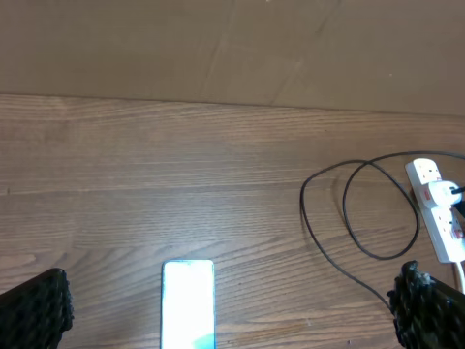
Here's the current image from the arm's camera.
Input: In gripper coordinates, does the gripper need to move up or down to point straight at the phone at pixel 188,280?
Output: Go down.
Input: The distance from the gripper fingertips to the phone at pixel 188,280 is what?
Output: Something like 38.7 cm.
